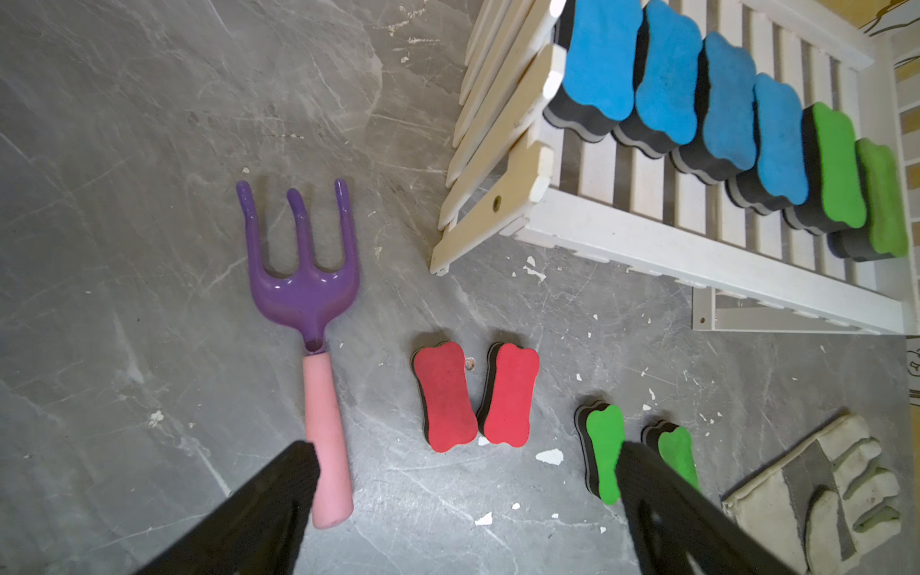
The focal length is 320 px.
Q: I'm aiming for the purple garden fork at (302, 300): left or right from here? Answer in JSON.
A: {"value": "left"}
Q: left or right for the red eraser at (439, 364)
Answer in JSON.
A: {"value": "left"}
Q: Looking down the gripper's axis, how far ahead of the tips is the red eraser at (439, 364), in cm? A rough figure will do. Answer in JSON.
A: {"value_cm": 12}
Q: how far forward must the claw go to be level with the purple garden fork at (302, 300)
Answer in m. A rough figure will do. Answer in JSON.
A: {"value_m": 0.13}
